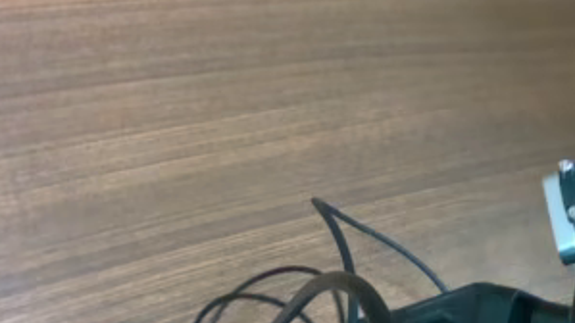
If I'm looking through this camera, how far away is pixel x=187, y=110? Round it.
0.48m
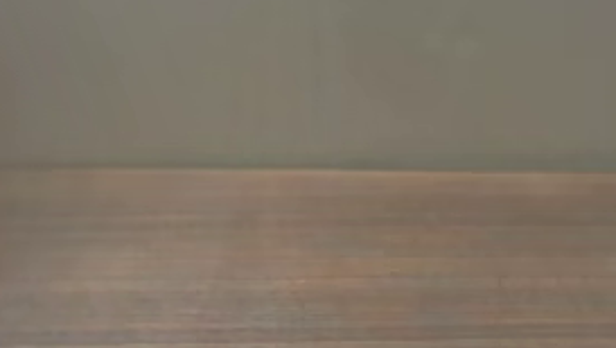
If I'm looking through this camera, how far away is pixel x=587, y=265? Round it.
0.47m
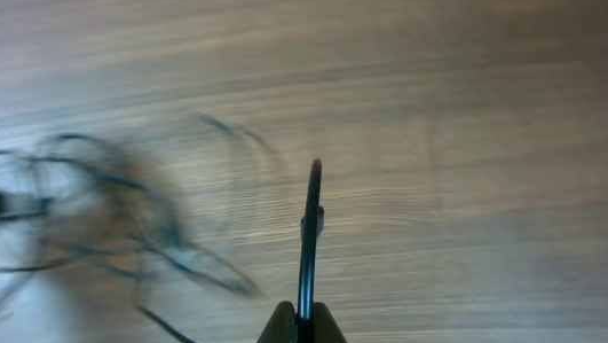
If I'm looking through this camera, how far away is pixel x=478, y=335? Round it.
0.31m
